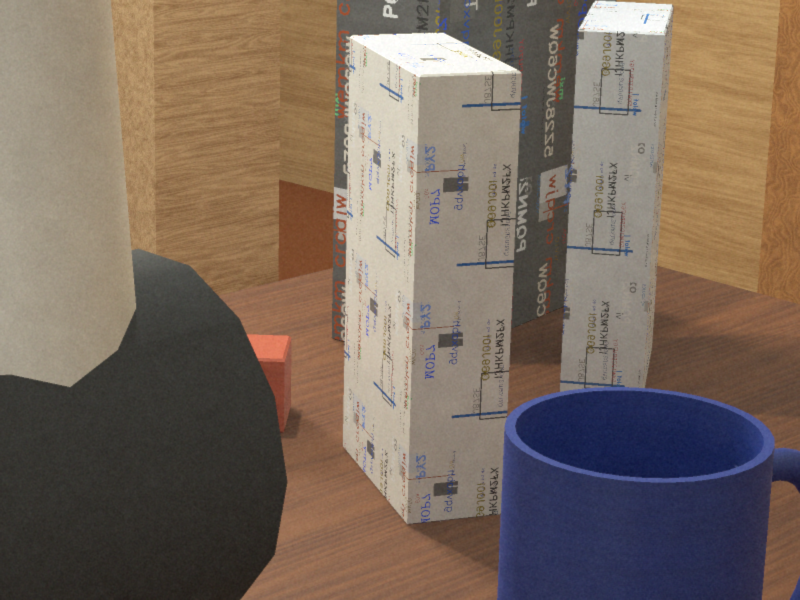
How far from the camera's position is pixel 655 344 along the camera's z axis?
0.990 metres

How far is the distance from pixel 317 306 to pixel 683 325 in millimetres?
186

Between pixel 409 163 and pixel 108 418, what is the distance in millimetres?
319

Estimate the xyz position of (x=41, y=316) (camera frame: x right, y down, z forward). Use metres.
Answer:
(-0.075, 0.003, 0.426)

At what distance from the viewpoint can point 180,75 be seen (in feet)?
11.182

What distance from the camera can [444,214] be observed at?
73.8 cm

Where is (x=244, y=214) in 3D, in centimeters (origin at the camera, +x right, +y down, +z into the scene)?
(-27.5, -15.1, 358.0)

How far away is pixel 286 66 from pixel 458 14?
4.308m

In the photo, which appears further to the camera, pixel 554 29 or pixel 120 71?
pixel 120 71

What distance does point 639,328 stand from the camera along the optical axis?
89.5 centimetres

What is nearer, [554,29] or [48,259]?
[48,259]

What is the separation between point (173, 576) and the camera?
0.451 m

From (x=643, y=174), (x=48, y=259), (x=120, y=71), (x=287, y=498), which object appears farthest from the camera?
(x=120, y=71)

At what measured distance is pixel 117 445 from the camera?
43.2 cm

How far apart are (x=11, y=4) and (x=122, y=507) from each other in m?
0.108

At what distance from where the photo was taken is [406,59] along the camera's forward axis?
74.8cm

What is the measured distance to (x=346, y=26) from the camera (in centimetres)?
93.7

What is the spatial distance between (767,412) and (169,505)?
507 millimetres

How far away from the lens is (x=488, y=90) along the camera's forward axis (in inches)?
28.70

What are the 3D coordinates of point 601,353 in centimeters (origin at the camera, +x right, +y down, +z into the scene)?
(9.0, 2.4, 90.1)

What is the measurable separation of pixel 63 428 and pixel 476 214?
0.336 metres

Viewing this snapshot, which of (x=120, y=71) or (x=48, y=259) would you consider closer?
(x=48, y=259)

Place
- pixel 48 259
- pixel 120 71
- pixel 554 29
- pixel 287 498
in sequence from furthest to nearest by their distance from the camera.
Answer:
pixel 120 71, pixel 554 29, pixel 287 498, pixel 48 259
